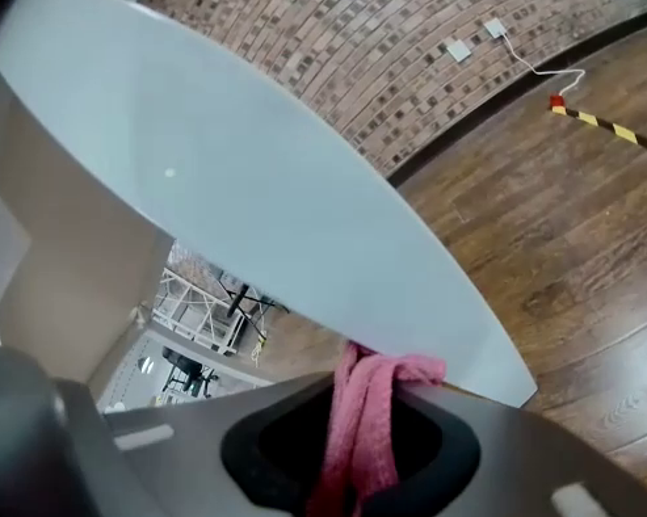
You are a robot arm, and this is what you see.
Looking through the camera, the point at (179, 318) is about 294 centimeters away.
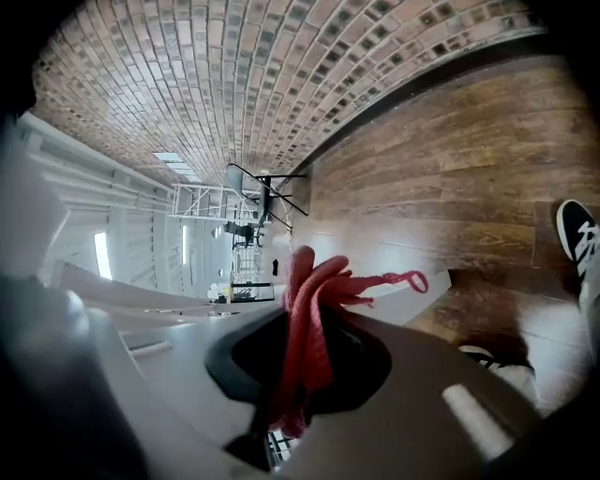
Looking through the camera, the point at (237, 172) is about 120 centimeters away.
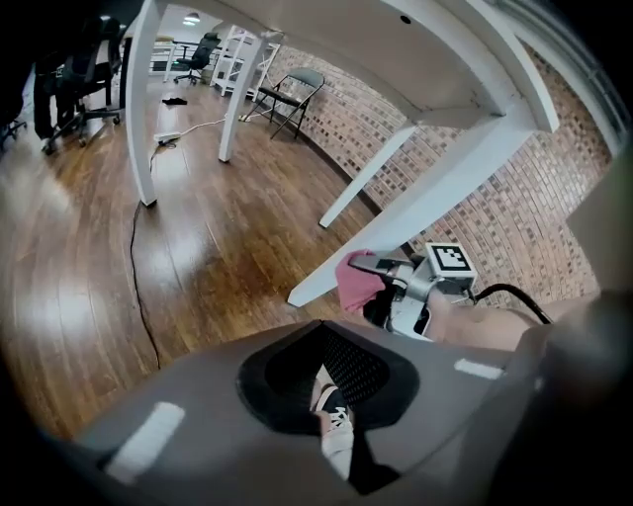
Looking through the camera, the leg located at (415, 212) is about 20 centimeters away.
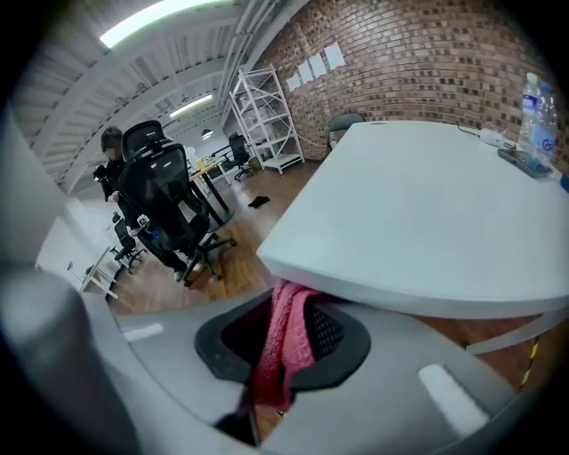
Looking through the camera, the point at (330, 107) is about 141 centimeters away.
